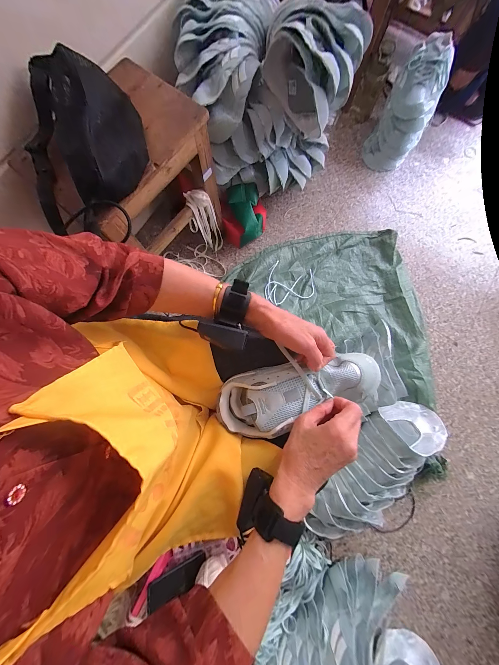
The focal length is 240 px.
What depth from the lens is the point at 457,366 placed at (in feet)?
2.501

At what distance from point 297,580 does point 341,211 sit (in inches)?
44.87

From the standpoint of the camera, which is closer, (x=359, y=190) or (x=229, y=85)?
(x=229, y=85)

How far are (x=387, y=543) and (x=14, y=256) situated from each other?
1.023 metres

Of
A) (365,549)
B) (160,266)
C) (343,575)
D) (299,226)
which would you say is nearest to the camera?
(160,266)

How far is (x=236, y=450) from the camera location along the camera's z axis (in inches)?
13.83

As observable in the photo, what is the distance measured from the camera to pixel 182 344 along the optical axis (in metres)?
0.364

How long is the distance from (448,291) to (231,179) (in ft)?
2.724

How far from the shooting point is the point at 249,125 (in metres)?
0.602

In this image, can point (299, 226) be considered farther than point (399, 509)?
Yes

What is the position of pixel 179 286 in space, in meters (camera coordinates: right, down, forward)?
(-0.086, -0.057, 0.293)

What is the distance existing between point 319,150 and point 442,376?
33.05 inches

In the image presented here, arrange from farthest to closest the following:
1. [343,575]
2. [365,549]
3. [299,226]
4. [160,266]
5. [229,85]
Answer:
[299,226], [365,549], [343,575], [229,85], [160,266]

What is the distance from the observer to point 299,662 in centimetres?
52.3

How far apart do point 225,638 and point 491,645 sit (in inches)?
35.66

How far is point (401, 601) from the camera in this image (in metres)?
0.651

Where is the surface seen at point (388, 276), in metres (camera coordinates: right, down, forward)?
(0.480, -0.192, 0.813)

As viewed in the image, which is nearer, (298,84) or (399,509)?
(298,84)

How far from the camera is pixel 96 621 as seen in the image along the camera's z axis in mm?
195

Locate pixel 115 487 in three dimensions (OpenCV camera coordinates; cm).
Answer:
(-13.7, 15.8, 24.1)

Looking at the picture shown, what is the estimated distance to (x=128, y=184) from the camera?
0.415m

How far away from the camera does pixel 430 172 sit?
0.878 metres

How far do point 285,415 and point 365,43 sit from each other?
29.53 inches
